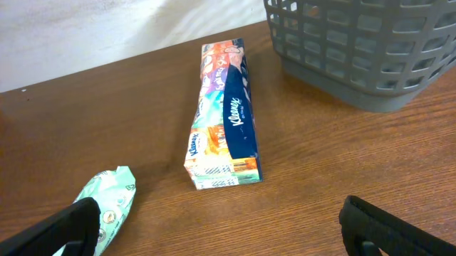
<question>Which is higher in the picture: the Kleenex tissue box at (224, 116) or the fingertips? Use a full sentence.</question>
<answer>The Kleenex tissue box at (224, 116) is higher in the picture.</answer>
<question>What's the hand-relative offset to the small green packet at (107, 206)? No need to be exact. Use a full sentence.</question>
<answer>The move that takes the tool tip to the small green packet at (107, 206), in its own frame, is 0.04 meters left, 0.01 meters up and 0.01 meters back.</answer>
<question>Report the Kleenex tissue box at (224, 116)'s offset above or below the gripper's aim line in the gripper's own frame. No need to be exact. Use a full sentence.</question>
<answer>The gripper's vertical error to the Kleenex tissue box at (224, 116), expressed in its own frame, is 0.03 meters down.</answer>
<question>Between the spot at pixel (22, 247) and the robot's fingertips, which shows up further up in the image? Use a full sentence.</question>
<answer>The robot's fingertips are further up in the image.</answer>
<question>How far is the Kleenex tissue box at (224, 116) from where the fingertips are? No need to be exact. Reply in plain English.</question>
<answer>Straight-line range from the fingertips to the Kleenex tissue box at (224, 116): 0.17 meters.</answer>
